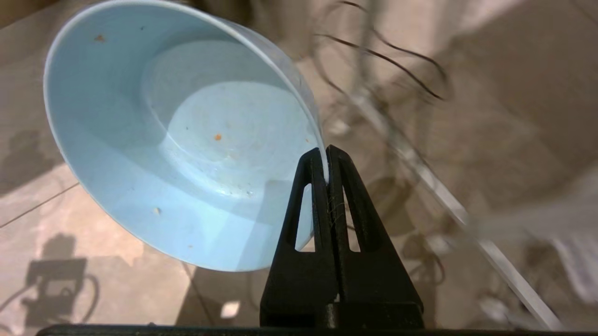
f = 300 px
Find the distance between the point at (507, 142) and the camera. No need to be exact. Around 72 centimeters.
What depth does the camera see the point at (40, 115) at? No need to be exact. Around 83 centimeters.
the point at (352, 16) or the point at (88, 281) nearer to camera The point at (88, 281).
